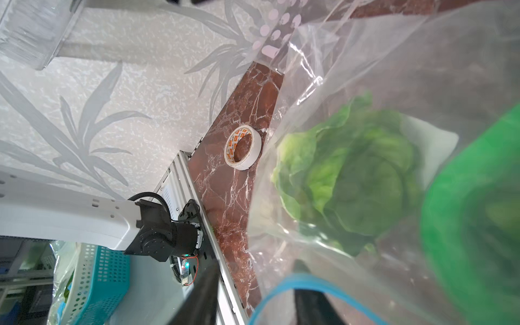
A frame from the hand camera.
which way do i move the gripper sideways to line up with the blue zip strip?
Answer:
Right.
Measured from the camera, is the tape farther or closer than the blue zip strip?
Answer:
Farther.
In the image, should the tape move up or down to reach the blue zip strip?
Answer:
Down.
